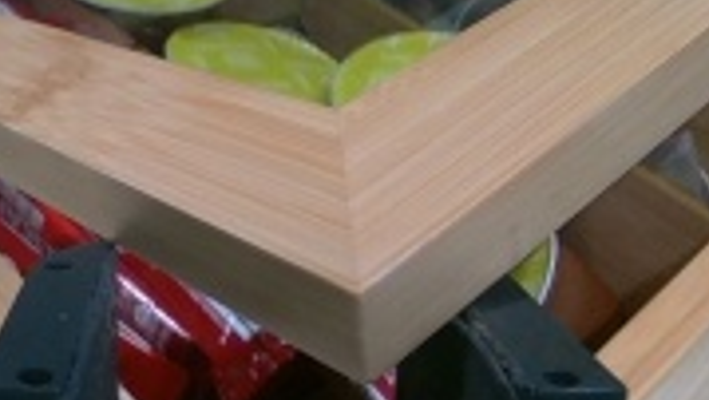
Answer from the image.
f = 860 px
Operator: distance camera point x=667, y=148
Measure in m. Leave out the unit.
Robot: 0.273
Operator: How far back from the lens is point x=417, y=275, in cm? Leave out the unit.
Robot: 8.0
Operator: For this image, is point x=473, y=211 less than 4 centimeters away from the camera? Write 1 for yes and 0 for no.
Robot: 0
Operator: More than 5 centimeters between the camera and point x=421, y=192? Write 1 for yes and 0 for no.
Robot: 1
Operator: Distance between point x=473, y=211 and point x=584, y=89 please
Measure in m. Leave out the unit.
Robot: 0.023
